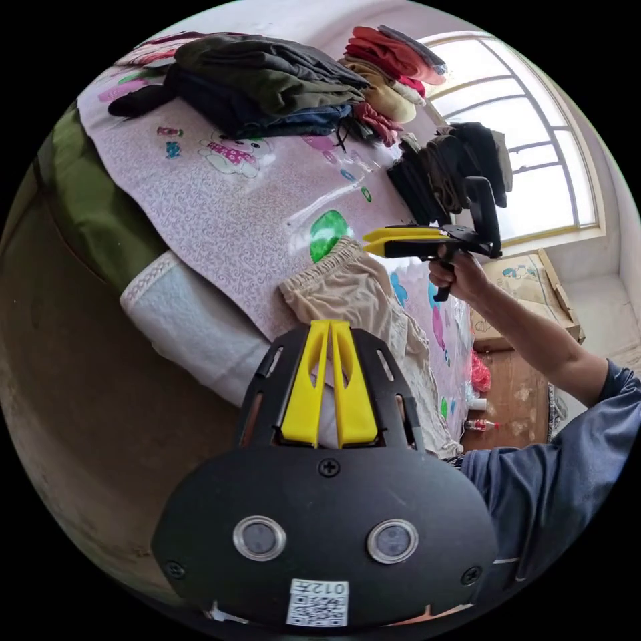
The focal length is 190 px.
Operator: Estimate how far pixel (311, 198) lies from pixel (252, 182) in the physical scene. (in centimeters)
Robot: ~10.9 cm
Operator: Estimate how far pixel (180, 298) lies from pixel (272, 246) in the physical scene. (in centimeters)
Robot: ~12.6 cm
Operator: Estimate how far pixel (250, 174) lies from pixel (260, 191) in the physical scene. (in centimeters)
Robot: ~3.7 cm
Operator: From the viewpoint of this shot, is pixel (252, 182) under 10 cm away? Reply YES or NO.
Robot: NO
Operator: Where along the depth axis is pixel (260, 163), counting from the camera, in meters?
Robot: ~0.229 m
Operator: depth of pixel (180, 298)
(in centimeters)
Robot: ~15.5 cm
